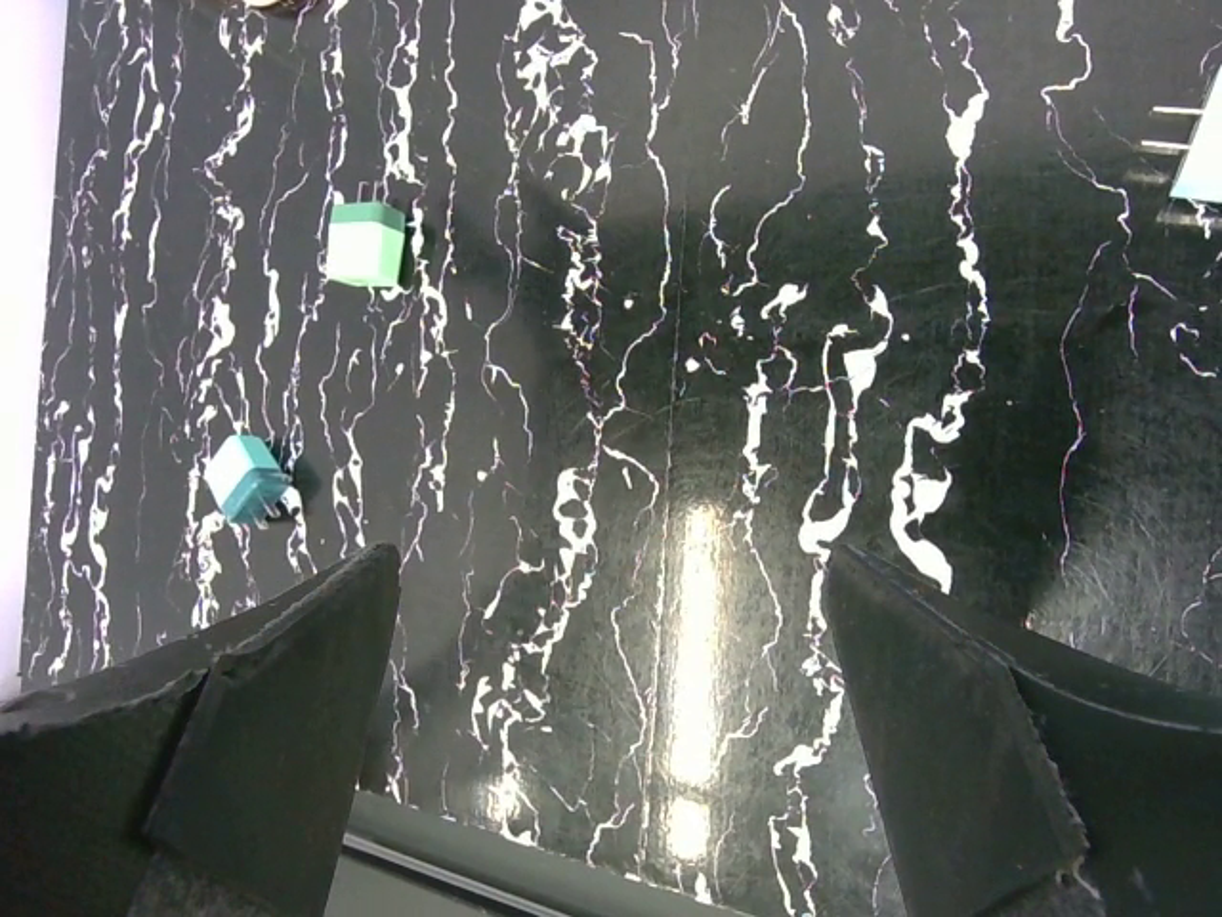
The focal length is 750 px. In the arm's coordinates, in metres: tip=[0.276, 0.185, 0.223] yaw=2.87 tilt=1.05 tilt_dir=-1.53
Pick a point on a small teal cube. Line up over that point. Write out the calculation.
Small teal cube: at (243, 476)
Going straight down, the gripper lands at: (836, 550)
Error right in the image ≈ -0.361 m
Error up in the image ≈ 0.046 m
Image right, in the arm's axes = (cos(yaw), sin(yaw)) = (cos(2.87), sin(2.87)) = (-0.963, 0.268)
Image up, in the arm's axes = (-sin(yaw), cos(yaw)) = (-0.268, -0.963)
Move = error right × image right + error up × image up = -0.361 × (-0.963, 0.268) + 0.046 × (-0.268, -0.963) = (0.335, -0.141) m
New position = tip + move = (0.276, 0.185) + (0.335, -0.141) = (0.611, 0.044) m
Distance to move = √(0.335² + (-0.141)²) = 0.363 m
Lined up before moving (within 0.02 m)? 0.363 ≥ 0.02, so no
